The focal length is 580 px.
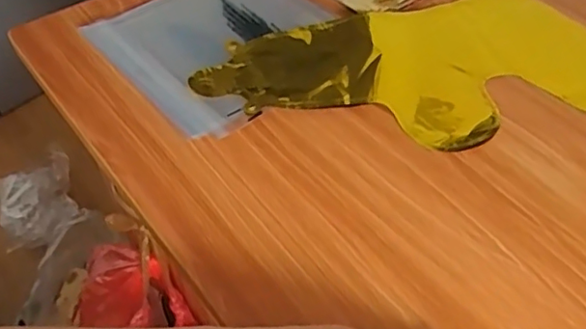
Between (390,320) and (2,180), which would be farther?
(2,180)

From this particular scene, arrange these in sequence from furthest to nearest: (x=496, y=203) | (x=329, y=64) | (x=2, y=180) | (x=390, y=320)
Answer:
(x=2, y=180) → (x=329, y=64) → (x=496, y=203) → (x=390, y=320)

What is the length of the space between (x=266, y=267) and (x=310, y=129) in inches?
5.35

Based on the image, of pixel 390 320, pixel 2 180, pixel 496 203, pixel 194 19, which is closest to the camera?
pixel 390 320

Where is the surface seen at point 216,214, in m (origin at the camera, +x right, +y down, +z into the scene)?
(-0.059, 0.039, 0.455)

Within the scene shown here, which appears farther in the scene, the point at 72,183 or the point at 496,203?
the point at 72,183

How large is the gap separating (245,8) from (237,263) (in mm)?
303

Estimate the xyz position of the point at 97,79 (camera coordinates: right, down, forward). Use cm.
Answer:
(-18.5, -8.0, 55.7)

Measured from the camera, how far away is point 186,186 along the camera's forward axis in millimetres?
474

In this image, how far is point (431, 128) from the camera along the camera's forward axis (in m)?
0.502

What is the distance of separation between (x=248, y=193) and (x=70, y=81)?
225 mm

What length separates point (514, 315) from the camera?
15.52 inches

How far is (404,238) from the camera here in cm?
43.8

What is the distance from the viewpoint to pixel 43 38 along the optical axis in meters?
0.592

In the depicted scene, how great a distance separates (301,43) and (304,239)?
0.743 ft

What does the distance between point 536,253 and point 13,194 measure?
116.4 cm

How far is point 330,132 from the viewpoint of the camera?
503 mm

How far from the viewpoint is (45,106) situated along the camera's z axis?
4.745 ft

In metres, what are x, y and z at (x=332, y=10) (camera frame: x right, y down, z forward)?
(0.043, -0.166, 0.623)

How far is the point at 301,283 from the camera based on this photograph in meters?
0.418

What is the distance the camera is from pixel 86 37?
1.923ft

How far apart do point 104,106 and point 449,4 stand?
1.217 ft

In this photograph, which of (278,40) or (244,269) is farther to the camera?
(278,40)
